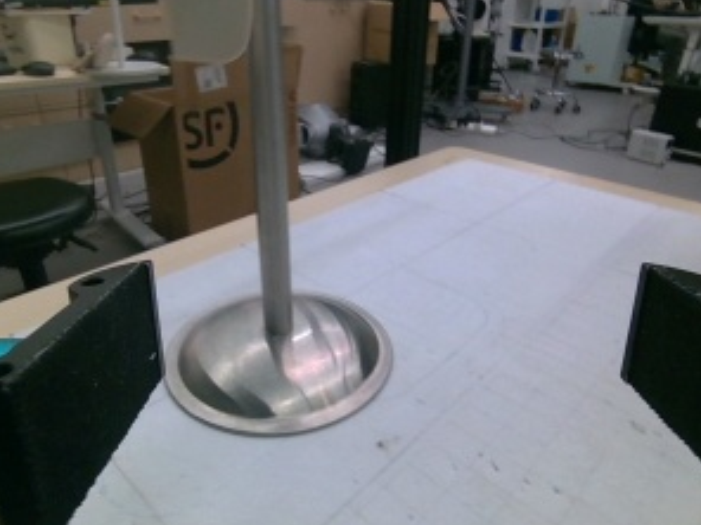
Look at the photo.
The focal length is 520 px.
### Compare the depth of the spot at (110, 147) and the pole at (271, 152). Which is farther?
spot at (110, 147)

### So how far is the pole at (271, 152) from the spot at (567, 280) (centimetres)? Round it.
29

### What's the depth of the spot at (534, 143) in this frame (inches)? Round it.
135

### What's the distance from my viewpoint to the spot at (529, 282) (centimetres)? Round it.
44

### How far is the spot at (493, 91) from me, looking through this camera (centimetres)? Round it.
454

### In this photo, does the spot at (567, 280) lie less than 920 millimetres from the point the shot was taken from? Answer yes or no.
Yes

